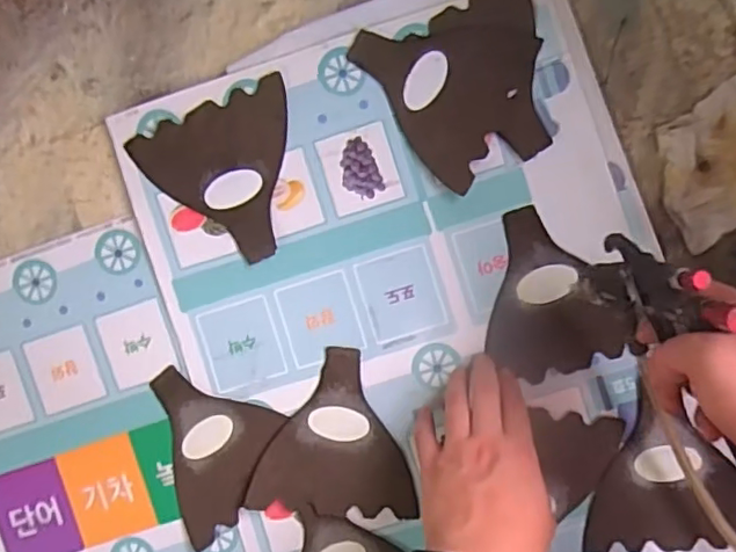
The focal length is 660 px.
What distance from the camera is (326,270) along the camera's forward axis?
54.8cm

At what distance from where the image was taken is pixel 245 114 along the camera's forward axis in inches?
21.36

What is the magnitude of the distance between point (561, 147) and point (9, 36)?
44.3 centimetres

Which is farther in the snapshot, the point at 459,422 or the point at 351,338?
the point at 351,338

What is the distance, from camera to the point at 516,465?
0.457 meters

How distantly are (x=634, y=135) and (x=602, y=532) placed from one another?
32.0 cm

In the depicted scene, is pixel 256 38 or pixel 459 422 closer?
pixel 459 422

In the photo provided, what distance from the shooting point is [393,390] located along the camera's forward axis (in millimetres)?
548

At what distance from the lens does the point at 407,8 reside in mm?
543

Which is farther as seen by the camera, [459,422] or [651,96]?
[651,96]

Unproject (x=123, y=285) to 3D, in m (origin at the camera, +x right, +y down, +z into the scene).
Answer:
(-0.210, 0.008, 0.555)

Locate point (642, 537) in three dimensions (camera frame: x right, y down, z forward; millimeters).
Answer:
(218, 208, 540)

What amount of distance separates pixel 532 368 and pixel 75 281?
0.392m

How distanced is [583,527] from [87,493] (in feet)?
1.375

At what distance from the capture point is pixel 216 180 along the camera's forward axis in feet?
1.781

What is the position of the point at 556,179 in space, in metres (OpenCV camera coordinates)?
(0.152, -0.078, 0.546)

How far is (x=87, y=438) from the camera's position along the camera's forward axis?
0.561 metres

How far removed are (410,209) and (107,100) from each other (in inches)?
10.88

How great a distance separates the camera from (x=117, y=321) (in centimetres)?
55.6

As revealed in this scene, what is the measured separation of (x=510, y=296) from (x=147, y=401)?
318mm

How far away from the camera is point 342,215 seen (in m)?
0.549
